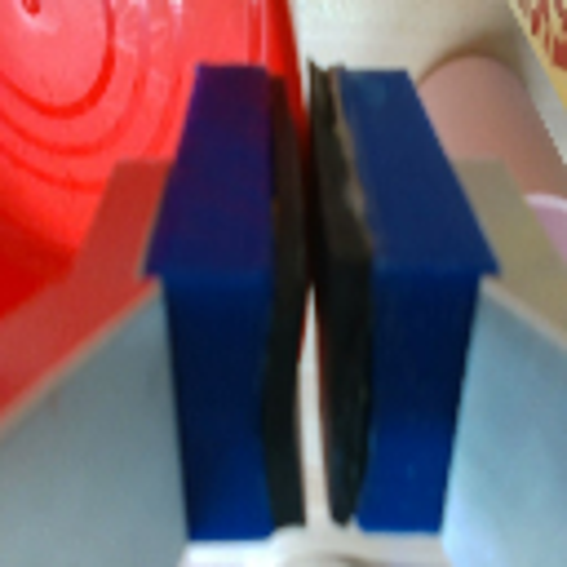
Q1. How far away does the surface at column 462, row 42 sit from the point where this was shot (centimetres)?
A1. Its depth is about 28.0 cm.

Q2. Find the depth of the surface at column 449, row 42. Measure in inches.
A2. The depth is 11.0 in.

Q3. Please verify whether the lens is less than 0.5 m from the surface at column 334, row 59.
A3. yes

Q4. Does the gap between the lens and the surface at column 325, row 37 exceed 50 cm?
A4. no

